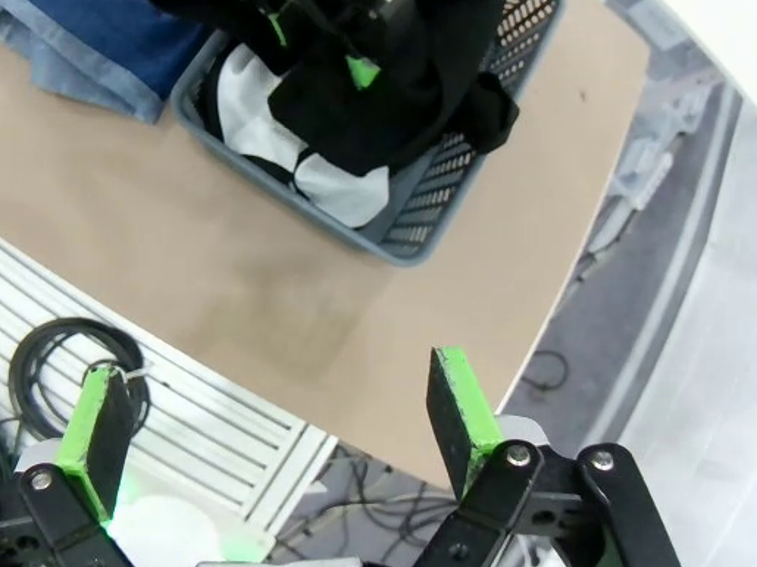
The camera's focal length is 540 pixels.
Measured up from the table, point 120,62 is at 0.03 m.
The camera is 0.50 m above the table.
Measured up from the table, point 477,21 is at 0.19 m.
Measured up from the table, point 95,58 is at 0.03 m.
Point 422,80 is 0.18 m above the table.
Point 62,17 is 0.05 m above the table.
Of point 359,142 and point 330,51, point 330,51 is higher.
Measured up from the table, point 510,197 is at 0.00 m.
